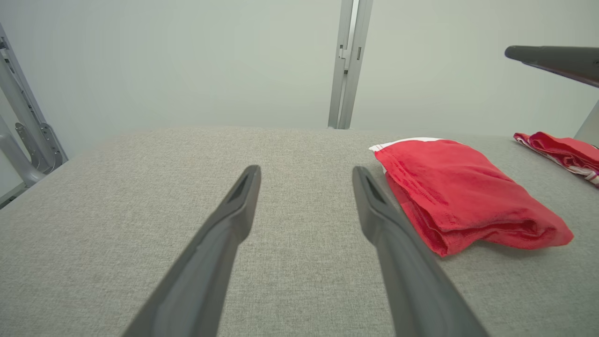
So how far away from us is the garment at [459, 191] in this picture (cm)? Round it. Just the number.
23
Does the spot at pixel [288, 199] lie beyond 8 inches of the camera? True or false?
true
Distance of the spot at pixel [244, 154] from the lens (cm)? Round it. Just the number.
36
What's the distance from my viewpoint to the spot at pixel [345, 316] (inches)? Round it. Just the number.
7
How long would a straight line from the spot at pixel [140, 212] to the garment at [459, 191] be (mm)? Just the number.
345
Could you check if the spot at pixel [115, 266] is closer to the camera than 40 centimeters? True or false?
true
